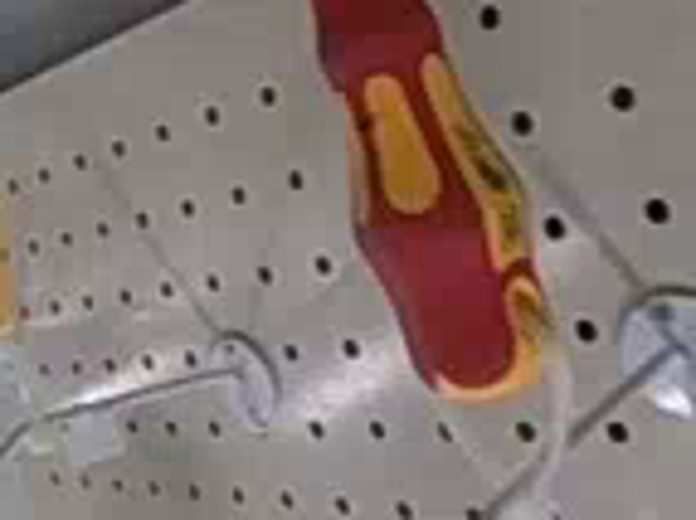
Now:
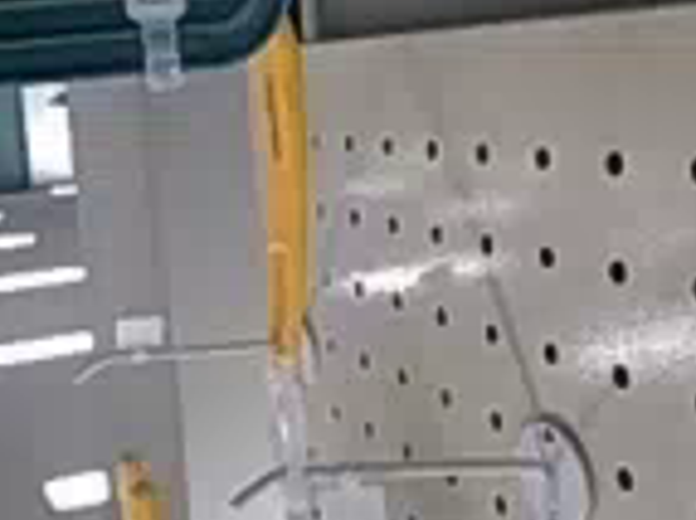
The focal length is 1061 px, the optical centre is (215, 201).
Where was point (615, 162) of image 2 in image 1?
[212, 114]
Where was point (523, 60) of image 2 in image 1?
[127, 64]
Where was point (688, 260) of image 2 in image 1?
[280, 163]
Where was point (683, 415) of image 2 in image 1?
[311, 281]
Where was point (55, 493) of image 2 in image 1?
out of view
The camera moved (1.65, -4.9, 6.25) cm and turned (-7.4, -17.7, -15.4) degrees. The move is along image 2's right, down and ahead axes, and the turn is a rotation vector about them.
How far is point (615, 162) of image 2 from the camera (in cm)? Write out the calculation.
Same point in image 1: (212, 114)
Lens distortion: small
With the camera's turn undone = (212, 114) rotated by (7.4, 17.7, 15.4) degrees = (595, 15)
Parallax in y = 15 − 162 = -147 px
Pixels from centre = 15 − 201 = -186 px
Depth = (focal length × move down − pixels from centre × move ahead) / parallax = (1061 × (-4.9) − (-186) × 6.25) / (-147) = (-5198.9 − (-1162.5)) / (-147) = -4036.4 / (-147) = 27.5 cm
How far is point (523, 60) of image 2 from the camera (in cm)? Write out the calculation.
Same point in image 1: (127, 64)
Lens distortion: small
With the camera's turn undone = (127, 64) rotated by (7.4, 17.7, 15.4) degrees = (519, -58)
Parallax in y = -58 − 60 = -118 px
Pixels from centre = -58 − 201 = -259 px
Depth = (focal length × move down − pixels from centre × move ahead) / parallax = (1061 × (-4.9) − (-259) × 6.25) / (-118) = (-5198.9 − (-1618.75)) / (-118) = -3580.15 / (-118) = 30.3 cm
